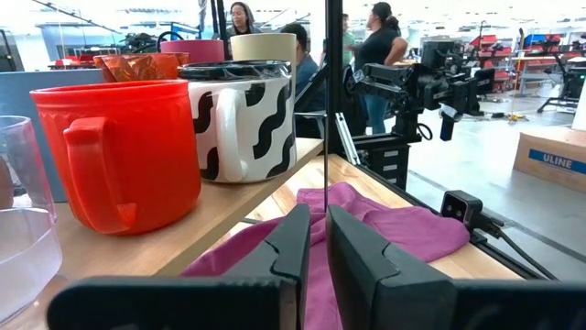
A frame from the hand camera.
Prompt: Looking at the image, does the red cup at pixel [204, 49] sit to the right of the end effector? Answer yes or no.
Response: no

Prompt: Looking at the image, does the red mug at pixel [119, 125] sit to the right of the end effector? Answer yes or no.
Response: no

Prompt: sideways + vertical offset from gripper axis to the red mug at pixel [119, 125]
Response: You'd move 10.1 centimetres to the left and 2.4 centimetres up.

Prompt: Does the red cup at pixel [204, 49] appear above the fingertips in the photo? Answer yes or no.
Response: Yes.

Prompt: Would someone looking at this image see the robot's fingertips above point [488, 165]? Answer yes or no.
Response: No.

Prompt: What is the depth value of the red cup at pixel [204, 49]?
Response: Looks like 34.6 centimetres.

